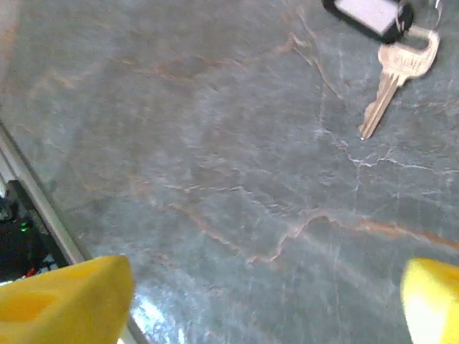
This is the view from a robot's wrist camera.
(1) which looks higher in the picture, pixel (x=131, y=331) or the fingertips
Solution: The fingertips.
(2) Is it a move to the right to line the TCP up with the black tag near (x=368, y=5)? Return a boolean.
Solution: True
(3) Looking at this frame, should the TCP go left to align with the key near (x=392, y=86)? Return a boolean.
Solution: False
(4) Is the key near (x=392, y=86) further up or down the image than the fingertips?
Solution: Up.
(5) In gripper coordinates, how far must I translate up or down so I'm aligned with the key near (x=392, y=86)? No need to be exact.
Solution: Up 3 centimetres.
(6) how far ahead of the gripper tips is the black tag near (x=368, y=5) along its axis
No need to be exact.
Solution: ~10 centimetres.
